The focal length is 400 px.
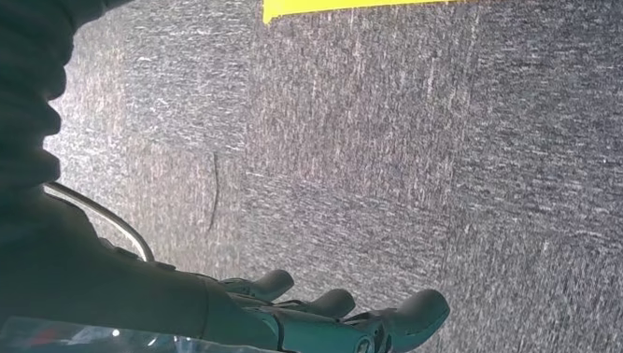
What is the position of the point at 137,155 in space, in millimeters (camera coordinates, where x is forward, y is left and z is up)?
(1124, 470, 55)

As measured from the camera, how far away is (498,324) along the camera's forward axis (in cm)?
60.2

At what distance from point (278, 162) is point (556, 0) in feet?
1.760

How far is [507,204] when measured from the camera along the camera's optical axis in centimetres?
57.7

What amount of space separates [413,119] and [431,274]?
26.0cm

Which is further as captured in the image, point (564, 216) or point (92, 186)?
point (92, 186)

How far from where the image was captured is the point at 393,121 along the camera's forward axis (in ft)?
2.198

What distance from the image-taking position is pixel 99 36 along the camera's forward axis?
116.2 centimetres

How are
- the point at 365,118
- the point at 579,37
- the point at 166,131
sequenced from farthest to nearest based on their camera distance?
1. the point at 166,131
2. the point at 365,118
3. the point at 579,37

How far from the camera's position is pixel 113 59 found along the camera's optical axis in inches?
44.72

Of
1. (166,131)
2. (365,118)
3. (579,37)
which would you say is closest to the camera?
(579,37)

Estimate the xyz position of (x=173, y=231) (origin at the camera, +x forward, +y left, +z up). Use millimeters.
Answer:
(1073, 362, -145)

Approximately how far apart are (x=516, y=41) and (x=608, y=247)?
30.7 centimetres

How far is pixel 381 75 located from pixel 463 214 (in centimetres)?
26.5

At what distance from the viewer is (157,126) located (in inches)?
41.54

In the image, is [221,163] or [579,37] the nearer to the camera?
[579,37]

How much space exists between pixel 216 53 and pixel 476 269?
684 millimetres

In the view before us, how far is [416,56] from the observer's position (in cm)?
63.7

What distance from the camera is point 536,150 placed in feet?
1.797

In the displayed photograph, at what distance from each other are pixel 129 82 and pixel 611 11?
1053 mm

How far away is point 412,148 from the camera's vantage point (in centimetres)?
65.5

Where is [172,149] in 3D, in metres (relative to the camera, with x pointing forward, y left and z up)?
(1.033, 0.346, 0.065)

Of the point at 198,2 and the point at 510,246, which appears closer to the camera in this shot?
the point at 510,246
